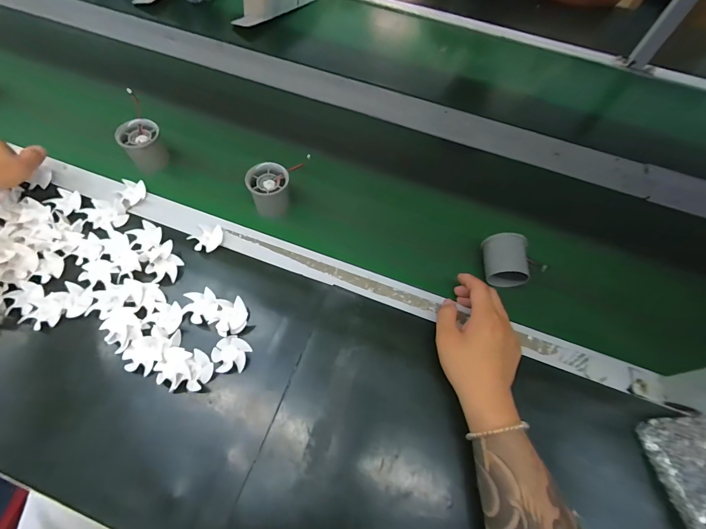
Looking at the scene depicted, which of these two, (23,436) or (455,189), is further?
(455,189)

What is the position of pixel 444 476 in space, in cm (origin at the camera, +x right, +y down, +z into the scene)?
(9.2, 21.4, 33.6)

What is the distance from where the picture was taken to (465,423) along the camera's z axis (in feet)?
1.124

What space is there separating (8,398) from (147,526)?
0.214 meters

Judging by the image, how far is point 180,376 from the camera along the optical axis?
14.04 inches

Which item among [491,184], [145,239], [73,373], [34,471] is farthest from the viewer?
[491,184]

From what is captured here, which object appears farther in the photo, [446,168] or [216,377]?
[446,168]

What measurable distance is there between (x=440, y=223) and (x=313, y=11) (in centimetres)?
63.2

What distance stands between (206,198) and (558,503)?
75.8 centimetres

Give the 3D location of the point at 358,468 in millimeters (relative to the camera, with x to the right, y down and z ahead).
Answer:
(6, 209, 341)

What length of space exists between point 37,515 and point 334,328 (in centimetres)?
42.5

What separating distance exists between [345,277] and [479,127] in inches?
15.58

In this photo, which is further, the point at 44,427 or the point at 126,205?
the point at 126,205

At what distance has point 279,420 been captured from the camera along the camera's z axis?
1.165 feet

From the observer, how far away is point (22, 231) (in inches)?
16.63

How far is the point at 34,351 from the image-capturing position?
38.2cm

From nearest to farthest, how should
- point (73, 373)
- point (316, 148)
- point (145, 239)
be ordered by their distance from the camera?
point (73, 373) < point (145, 239) < point (316, 148)

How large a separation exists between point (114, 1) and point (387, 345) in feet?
3.387

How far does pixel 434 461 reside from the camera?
0.342 m

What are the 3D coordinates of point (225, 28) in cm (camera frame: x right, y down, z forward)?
(-30.7, -56.8, 80.1)

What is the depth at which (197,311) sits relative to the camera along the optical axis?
396mm

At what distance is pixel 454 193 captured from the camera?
612mm

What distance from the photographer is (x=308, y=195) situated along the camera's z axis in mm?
717
